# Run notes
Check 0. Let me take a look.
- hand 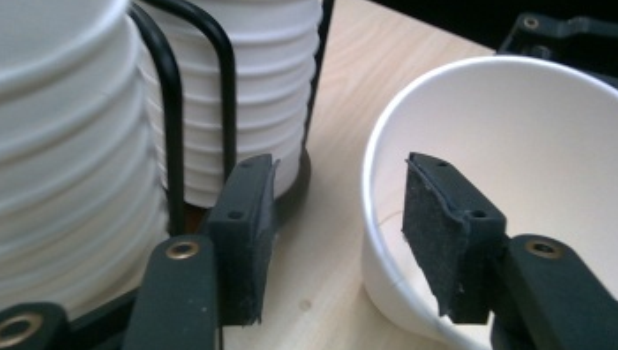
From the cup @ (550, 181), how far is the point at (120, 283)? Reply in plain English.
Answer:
In the real scene, the cup @ (550, 181) and the point at (120, 283) are separated by 16.8 centimetres, point to point.
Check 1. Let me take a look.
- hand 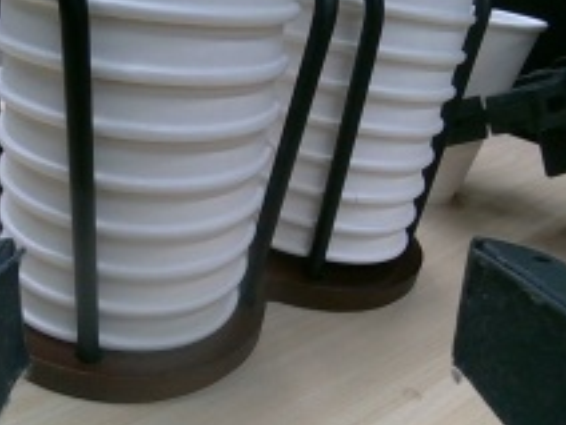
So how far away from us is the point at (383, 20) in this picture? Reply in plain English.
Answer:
The z-distance from the camera to the point at (383, 20) is 19.6 centimetres.
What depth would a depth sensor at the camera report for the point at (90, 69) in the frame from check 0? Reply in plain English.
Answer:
In camera coordinates, the point at (90, 69) in the frame from check 0 has a depth of 8.1 centimetres.
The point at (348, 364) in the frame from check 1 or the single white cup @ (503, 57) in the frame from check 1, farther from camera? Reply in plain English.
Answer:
Of the pair the point at (348, 364) in the frame from check 1 and the single white cup @ (503, 57) in the frame from check 1, the one farther out is the single white cup @ (503, 57) in the frame from check 1.
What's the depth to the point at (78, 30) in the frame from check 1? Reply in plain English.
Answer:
The point at (78, 30) in the frame from check 1 appears at a camera distance of 12.5 centimetres.
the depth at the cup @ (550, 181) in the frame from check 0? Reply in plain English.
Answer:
The picture puts the cup @ (550, 181) in the frame from check 0 at a depth of 16.1 centimetres.
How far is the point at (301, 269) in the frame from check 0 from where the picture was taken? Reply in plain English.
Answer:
Seen from the camera, the point at (301, 269) in the frame from check 0 lies at a depth of 20.6 centimetres.
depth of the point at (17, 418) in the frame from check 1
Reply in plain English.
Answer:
The z-distance from the camera to the point at (17, 418) in the frame from check 1 is 15.4 centimetres.
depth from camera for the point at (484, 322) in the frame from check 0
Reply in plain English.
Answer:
Seen from the camera, the point at (484, 322) in the frame from check 0 lies at a depth of 7.9 centimetres.
